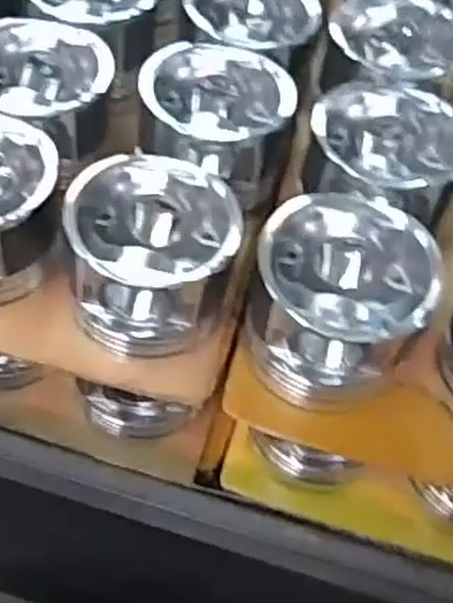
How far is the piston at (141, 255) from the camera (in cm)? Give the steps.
Edge pixels: (155, 155), (155, 358)
Actual size ≈ 14.2 cm
Size in pixels = 358 − 155 = 203 px
Focal length ≈ 770 px
Depth = focal length × actual size ÷ size in pixels = 770 × 14.2 ÷ 203 = 53.9 cm
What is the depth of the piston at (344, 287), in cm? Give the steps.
Edge pixels: (340, 193), (340, 400)
Actual size ≈ 13.9 cm
Size in pixels = 400 − 193 = 207 px
Depth = focal length × actual size ÷ size in pixels = 770 × 13.9 ÷ 207 = 51.7 cm
